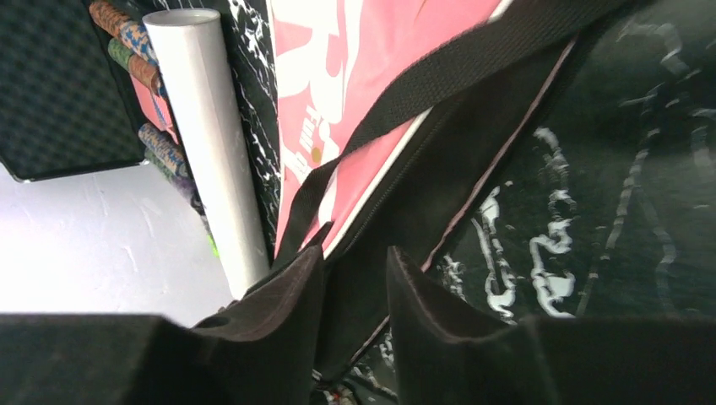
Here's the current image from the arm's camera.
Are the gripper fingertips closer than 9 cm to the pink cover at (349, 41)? Nope
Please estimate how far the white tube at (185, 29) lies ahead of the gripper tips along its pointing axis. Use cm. ~23.7 cm
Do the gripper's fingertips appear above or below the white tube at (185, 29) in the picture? Below
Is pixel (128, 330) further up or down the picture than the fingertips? Down
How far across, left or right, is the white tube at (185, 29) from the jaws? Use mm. Left by 149 mm
